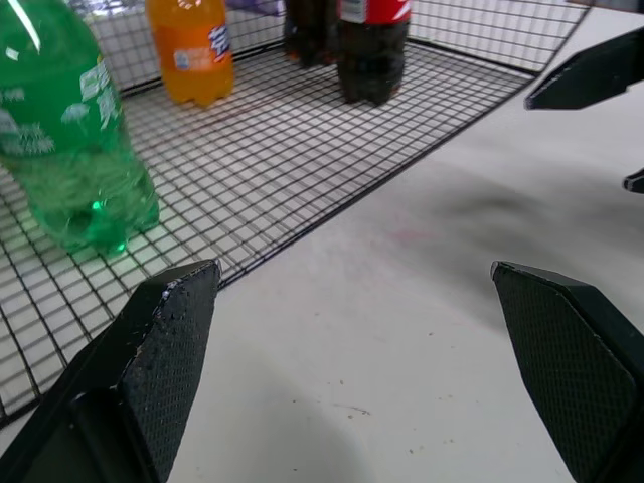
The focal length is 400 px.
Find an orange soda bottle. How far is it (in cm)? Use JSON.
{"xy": [188, 27], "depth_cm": 29.5}
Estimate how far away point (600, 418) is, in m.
0.064
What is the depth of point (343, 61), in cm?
32.6
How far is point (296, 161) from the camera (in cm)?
28.1
